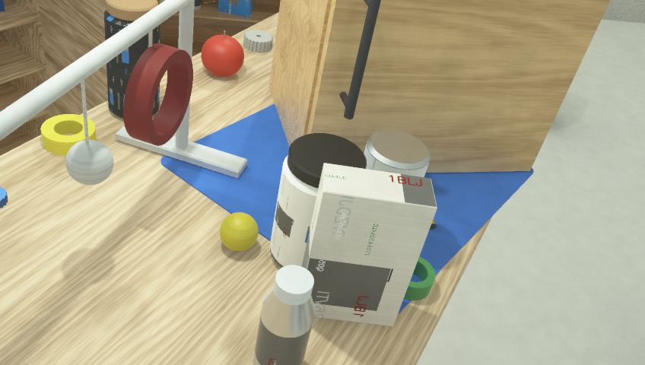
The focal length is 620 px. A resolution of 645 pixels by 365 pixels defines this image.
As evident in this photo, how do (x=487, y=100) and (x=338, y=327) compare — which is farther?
(x=487, y=100)

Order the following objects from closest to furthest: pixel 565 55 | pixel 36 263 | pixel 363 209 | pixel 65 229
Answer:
1. pixel 363 209
2. pixel 36 263
3. pixel 65 229
4. pixel 565 55

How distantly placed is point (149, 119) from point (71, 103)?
145.8 centimetres

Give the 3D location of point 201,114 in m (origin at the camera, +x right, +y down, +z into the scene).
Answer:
(-0.163, -0.092, 0.832)

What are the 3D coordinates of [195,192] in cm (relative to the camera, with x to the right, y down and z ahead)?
(-14.5, 1.2, 70.4)

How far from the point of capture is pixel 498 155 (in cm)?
81.8

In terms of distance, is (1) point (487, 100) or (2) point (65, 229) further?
(1) point (487, 100)

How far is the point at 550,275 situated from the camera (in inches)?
81.88

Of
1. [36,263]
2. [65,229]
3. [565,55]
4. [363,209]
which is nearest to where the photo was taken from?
[363,209]

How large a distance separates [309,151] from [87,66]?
20.4cm

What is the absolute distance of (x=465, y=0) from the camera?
0.658m

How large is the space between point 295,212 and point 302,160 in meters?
0.051

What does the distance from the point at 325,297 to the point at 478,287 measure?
150.9 cm

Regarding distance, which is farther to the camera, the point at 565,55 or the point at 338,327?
the point at 565,55

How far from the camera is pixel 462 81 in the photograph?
2.380ft

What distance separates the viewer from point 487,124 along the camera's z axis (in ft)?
2.553

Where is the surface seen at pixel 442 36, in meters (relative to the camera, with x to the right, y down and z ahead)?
(0.132, -0.161, 0.679)

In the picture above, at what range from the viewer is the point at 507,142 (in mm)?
807

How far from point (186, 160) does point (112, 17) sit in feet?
0.605

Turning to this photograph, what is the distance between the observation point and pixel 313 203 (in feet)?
1.840

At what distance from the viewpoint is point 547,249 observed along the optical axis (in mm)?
2185

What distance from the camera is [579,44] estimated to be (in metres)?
0.733

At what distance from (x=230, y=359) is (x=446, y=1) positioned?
0.421 m
